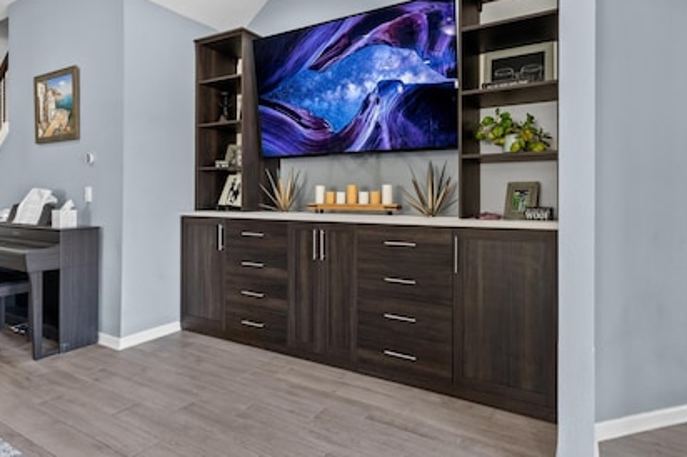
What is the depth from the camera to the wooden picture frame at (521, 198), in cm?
263.5
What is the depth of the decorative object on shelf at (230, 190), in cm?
368.2
